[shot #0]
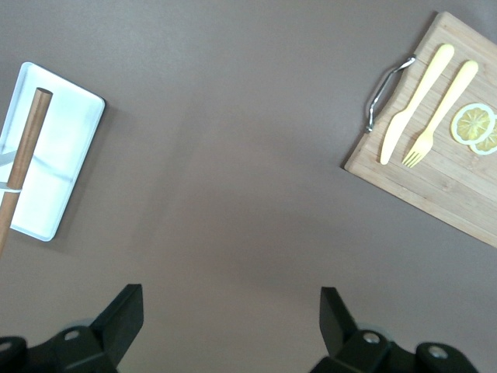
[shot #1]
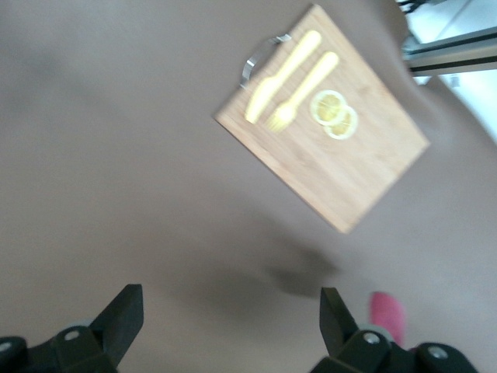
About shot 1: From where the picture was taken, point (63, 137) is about 0.452 m away.
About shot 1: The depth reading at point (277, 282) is 0.592 m.
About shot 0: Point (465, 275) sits 0.527 m from the camera.
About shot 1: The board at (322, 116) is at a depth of 0.504 m.
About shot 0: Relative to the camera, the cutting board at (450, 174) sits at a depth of 0.450 m.
